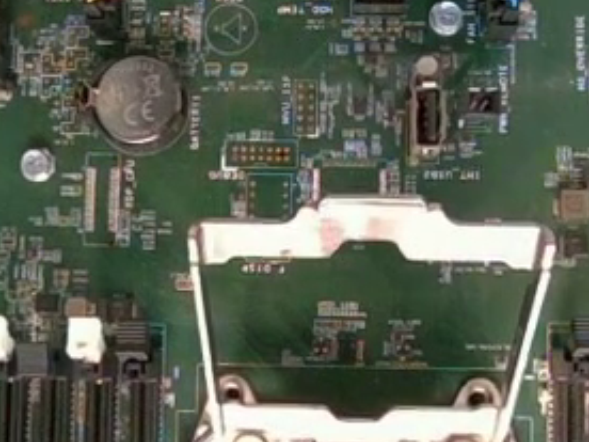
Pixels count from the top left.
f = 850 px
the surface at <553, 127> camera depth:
7.7 inches
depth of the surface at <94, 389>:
7.3 inches
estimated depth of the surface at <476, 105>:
7.6 inches
